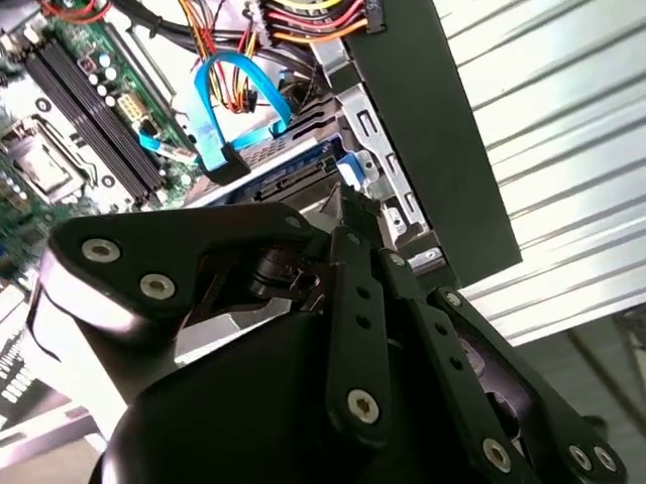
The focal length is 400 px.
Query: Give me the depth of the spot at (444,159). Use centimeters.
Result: 18.3
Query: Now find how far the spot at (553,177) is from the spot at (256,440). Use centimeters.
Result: 40.2
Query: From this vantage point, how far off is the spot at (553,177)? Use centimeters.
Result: 37.7
